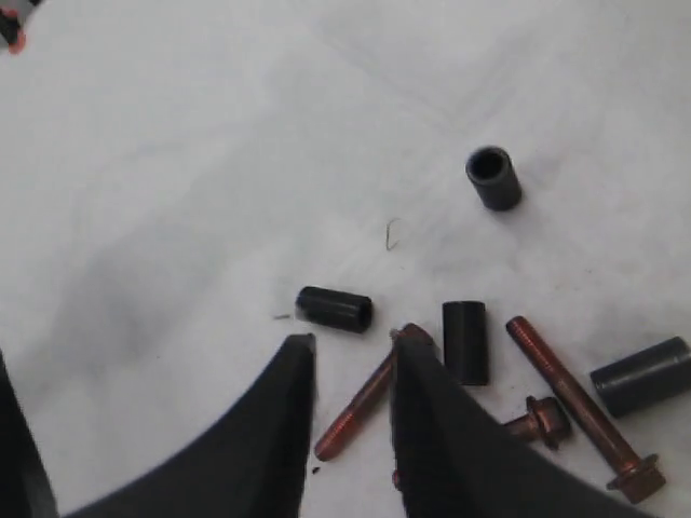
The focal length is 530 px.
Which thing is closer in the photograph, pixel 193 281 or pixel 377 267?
pixel 377 267

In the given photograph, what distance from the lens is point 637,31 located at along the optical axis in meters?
0.233

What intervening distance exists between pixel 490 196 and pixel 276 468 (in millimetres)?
172

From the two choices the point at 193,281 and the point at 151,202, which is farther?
the point at 151,202

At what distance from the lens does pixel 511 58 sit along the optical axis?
256 mm

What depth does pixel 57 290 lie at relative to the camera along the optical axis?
0.355m

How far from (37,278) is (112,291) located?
0.078m

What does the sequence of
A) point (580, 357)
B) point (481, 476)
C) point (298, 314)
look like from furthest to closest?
point (298, 314) > point (580, 357) > point (481, 476)

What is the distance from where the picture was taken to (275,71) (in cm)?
32.3

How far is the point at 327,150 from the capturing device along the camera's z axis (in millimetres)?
289

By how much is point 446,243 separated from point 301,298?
0.073 m

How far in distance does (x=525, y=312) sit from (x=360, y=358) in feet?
0.254

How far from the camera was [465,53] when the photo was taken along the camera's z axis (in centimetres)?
26.8

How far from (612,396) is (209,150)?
0.254 meters

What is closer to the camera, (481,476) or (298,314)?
(481,476)

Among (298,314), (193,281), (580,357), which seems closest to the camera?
(580,357)

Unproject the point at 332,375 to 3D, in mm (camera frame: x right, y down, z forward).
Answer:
(-10, 66, 250)

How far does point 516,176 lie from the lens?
0.780 feet

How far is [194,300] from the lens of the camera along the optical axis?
30.0 cm

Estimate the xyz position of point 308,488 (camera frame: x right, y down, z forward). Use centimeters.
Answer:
(-2.0, 11.4, 24.0)

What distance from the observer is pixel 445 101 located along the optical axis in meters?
0.265

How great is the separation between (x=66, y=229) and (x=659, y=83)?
0.363 meters

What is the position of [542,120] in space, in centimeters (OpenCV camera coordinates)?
(8.6, -5.3, 24.0)
